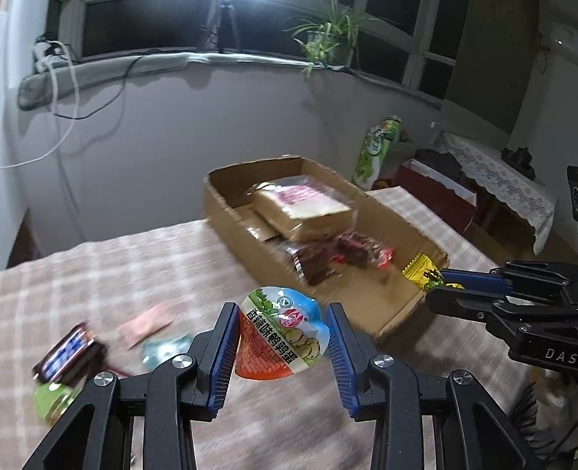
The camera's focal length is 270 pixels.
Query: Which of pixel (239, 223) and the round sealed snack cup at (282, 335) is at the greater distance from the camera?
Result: pixel (239, 223)
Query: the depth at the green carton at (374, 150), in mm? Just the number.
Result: 902
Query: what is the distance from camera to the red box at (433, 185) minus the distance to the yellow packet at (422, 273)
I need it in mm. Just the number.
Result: 608
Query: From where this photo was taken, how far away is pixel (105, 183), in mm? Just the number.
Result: 554
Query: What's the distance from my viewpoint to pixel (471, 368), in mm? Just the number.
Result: 211
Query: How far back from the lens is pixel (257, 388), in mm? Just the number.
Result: 182
